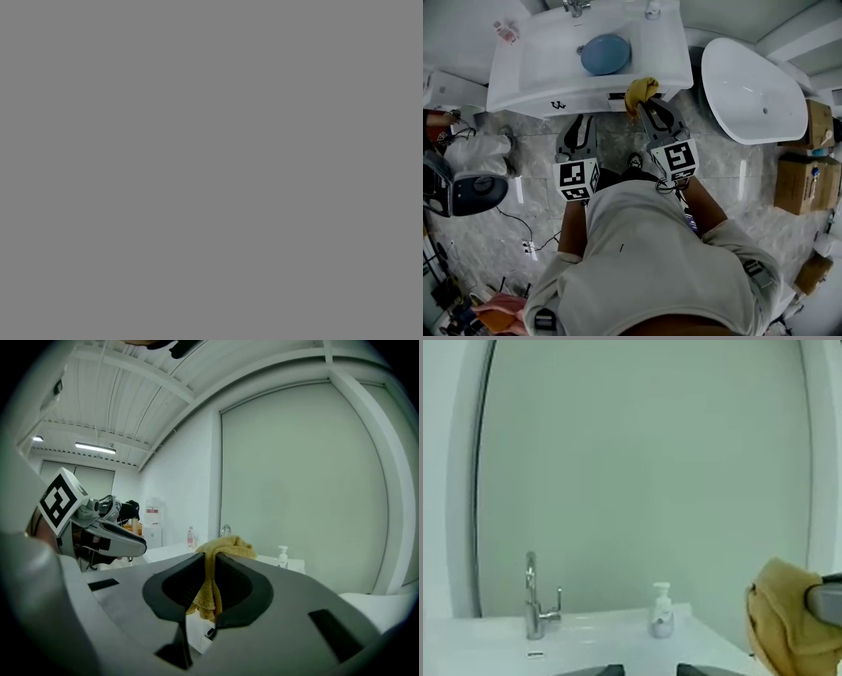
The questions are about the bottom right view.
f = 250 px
How far does the camera sit from the cloth at pixel (793, 625)? (Unit: millimeters)
Answer:
Looks like 143 mm.
Which would the camera see as farther away: the spot at (653, 350) or the spot at (463, 383)?
Answer:
the spot at (653, 350)
Let me know whether the spot at (559, 370) is farther from the camera than 630 mm.
Answer:
Yes
the spot at (774, 466) or the spot at (664, 572) nearer to camera
Answer:
Looks like the spot at (664, 572).
